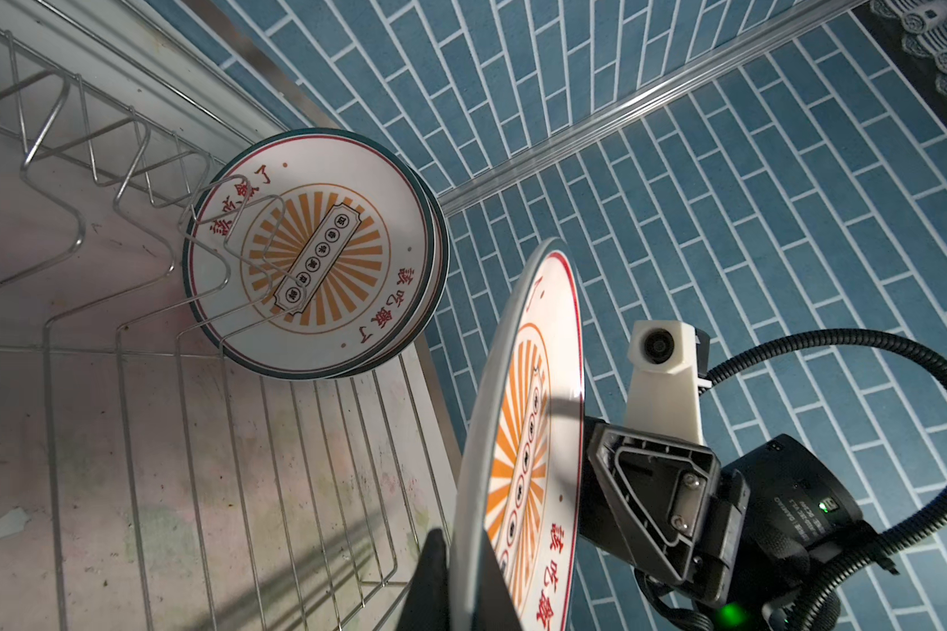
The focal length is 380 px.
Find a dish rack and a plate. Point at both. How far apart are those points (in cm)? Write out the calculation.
Dish rack: at (167, 489), depth ≈ 22.5 cm
Plate: at (328, 220), depth ≈ 29.2 cm
Difference in the image plane ≈ 18.2 cm
Depth difference = 29.2 - 22.5 = 6.7 cm
Distance = √(difference in the image plane² + depth difference²) = √(18.2² + 6.7²) = 19.4 cm
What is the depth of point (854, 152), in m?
0.582
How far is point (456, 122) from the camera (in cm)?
62.3
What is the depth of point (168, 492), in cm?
22.4
